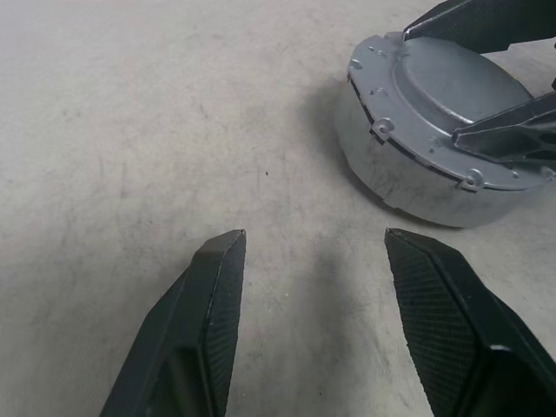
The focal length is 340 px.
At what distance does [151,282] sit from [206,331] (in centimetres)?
5.5

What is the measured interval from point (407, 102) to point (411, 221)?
46mm

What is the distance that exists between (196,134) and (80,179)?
49 millimetres

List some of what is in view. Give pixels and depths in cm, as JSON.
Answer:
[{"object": "motor housing", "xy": [434, 166], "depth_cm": 10.8}]

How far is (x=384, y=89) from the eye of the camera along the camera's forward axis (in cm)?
12.4

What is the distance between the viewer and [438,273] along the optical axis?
0.071 meters

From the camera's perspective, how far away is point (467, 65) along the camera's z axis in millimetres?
135

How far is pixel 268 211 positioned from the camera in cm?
13.0

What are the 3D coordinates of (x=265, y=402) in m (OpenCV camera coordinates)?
(-0.004, 0.053, 0.094)

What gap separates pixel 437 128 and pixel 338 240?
0.052 m

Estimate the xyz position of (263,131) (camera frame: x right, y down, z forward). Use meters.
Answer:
(-0.007, -0.035, 0.154)

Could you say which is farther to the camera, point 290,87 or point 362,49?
point 290,87

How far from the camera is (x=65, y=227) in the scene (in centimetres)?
11.7

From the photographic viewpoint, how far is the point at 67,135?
13.9cm

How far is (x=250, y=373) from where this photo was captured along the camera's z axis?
9.7 cm

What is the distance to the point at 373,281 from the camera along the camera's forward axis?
119 mm

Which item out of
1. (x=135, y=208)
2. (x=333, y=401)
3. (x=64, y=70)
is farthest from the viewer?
(x=64, y=70)

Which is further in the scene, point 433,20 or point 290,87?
point 290,87
